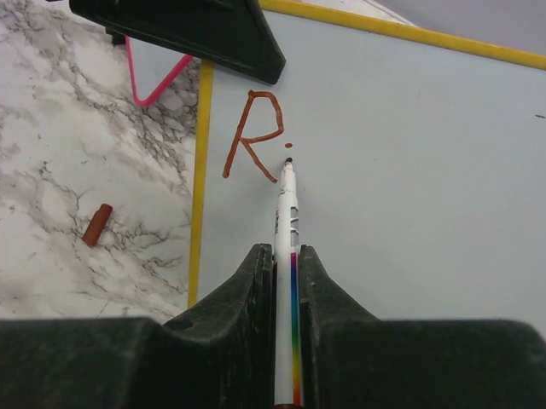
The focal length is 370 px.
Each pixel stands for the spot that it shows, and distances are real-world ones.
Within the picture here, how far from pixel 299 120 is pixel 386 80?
0.154 ft

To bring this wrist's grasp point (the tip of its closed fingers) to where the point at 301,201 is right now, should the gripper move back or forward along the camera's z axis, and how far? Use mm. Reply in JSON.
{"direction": "forward", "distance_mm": 63}

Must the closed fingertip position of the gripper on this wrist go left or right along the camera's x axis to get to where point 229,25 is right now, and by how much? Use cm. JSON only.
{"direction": "left", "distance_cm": 2.5}

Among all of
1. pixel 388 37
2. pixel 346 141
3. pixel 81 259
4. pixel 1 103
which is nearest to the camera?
pixel 388 37

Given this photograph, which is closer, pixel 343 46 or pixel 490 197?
pixel 343 46

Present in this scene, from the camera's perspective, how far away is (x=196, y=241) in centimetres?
22.9

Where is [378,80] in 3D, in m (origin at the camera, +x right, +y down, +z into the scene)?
(0.052, -0.061, 0.178)

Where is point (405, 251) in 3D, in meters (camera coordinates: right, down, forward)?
(0.083, 0.030, 0.225)

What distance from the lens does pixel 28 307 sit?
327mm

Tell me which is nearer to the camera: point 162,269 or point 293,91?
point 293,91

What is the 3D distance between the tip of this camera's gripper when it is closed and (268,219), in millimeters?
72

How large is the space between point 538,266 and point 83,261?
1.205ft

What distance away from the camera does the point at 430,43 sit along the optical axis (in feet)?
0.552

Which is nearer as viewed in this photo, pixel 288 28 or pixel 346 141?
pixel 288 28

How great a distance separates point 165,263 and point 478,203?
0.272m

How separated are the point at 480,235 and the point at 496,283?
4.3cm

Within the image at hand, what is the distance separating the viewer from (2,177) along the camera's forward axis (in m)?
0.374

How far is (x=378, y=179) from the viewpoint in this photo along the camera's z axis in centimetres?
20.4

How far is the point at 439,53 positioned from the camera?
0.171 meters

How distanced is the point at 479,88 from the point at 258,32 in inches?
4.40

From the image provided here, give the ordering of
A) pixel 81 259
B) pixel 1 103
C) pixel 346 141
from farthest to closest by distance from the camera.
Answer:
pixel 1 103 > pixel 81 259 > pixel 346 141

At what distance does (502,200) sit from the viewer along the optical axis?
0.207 meters

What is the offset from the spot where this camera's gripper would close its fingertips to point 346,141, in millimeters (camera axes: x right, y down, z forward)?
(33, -53, 45)

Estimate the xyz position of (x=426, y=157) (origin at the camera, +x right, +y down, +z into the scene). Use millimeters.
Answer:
(84, -26, 196)

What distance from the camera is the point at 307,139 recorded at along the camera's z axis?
0.195m

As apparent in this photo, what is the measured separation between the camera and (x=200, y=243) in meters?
0.230

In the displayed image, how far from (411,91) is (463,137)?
40 millimetres
